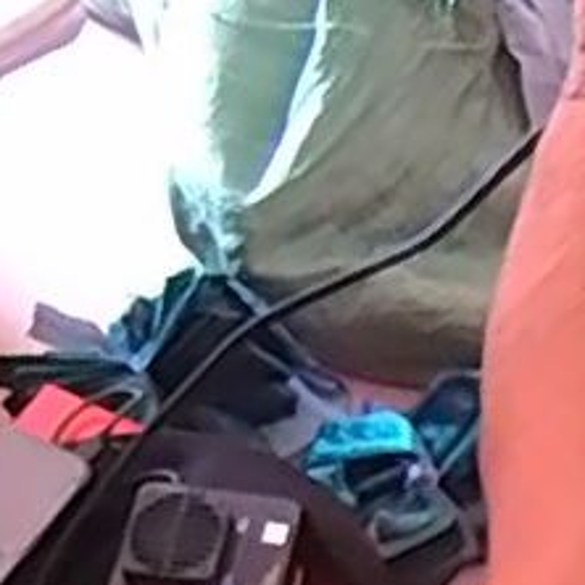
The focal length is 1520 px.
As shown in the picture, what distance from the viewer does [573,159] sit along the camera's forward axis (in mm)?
352

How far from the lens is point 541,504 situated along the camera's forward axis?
1.029 feet

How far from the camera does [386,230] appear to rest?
1.10m

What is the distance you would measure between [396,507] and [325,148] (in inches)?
10.60

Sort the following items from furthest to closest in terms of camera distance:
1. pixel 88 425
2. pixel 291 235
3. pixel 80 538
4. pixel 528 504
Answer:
pixel 291 235, pixel 88 425, pixel 80 538, pixel 528 504

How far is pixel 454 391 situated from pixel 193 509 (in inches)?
18.02

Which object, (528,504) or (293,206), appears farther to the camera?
(293,206)

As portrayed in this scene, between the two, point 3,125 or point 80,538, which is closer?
point 80,538

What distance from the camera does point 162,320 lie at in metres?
1.11

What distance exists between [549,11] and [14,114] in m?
0.41

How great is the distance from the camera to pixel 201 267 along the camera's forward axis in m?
1.15

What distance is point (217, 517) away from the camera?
0.63 meters

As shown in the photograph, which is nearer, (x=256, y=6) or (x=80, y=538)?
(x=80, y=538)

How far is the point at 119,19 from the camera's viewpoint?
4.360ft

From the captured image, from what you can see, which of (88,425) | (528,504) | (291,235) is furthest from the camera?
(291,235)

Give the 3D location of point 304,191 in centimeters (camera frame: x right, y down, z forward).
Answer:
(0.9, -7.2, 108.8)

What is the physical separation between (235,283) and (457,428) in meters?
0.20

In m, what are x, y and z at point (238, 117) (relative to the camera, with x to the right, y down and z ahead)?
(-0.039, -0.126, 1.108)

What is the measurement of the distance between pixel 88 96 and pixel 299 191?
239 millimetres

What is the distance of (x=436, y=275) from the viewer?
3.653 feet

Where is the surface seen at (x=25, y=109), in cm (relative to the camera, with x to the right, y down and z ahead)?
(-20.6, -14.0, 118.8)

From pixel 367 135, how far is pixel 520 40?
0.430 feet

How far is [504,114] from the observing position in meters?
1.11
